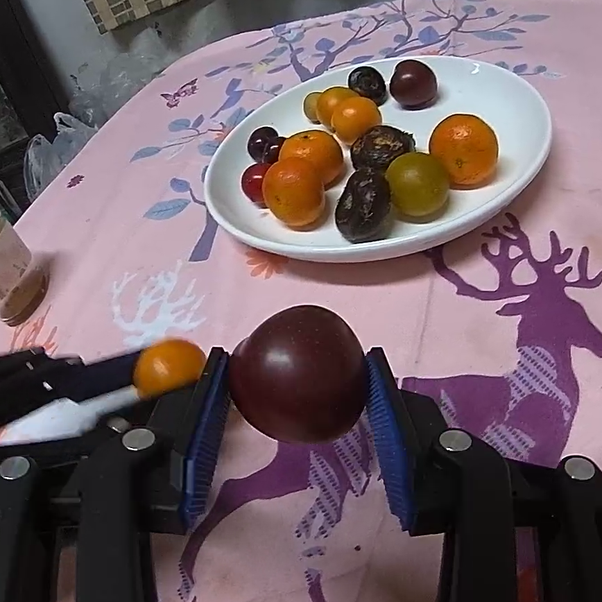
Q: Q: distance between the white plate at (470, 87) and the dark fruit at (297, 372)?
A: ~30.5 centimeters
Q: Find the true width of the dark fruit at (297, 372).
A: ~3.7 centimeters
Q: i need the depth for the dark fruit at (297, 372)
A: ~10.5 centimeters
Q: Please report the distance between the lens and the orange fruit at (467, 147).
A: ~22.5 centimeters
